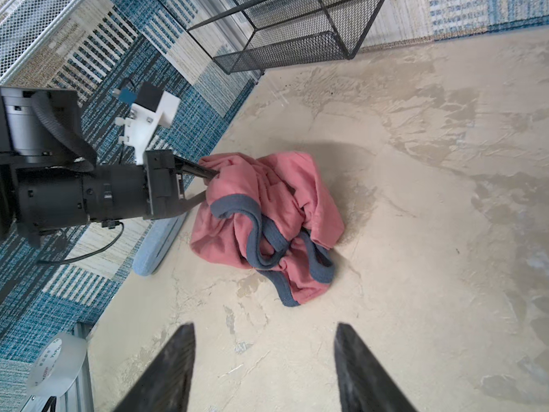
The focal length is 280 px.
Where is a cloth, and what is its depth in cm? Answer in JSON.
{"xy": [270, 225], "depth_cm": 31.7}
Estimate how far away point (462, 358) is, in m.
0.207
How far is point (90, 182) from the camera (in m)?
0.268
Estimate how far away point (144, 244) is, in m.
0.541
